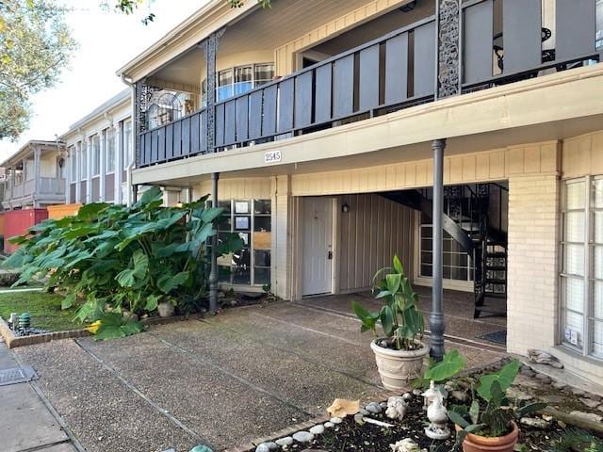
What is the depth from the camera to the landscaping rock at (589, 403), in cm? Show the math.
Opposite edges: (579, 398), (601, 403)
Real span parallel to the image plane ≈ 21.0 cm
Apparent span = sqrt((601 - 579)^2 + (403 - 398)^2) = 23 px
Focal length ≈ 460 px
Depth = focal length * real span / apparent span = 460 * 21.0 / 23 = 420.0 cm
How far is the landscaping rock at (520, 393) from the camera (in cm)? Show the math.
Opposite edges: (506, 392), (533, 396)
Real span parallel to the image plane ≈ 26.8 cm
Apparent span = sqrt((533 - 506)^2 + (396 - 392)^2) = 27 px
Depth = focal length * real span / apparent span = 460 * 26.8 / 27 = 456.6 cm
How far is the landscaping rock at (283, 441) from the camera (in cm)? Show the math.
Opposite edges: (277, 444), (293, 438)
Real span parallel to the image plane ≈ 13.0 cm
Apparent span = sqrt((293 - 277)^2 + (444 - 438)^2) = 17 px
Depth = focal length * real span / apparent span = 460 * 13.0 / 17 = 351.8 cm
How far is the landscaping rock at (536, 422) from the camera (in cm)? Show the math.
Opposite edges: (520, 420), (550, 424)
Real span parallel to the image plane ≈ 25.0 cm
Apparent span = sqrt((550 - 520)^2 + (424 - 420)^2) = 30 px
Depth = focal length * real span / apparent span = 460 * 25.0 / 30 = 383.3 cm
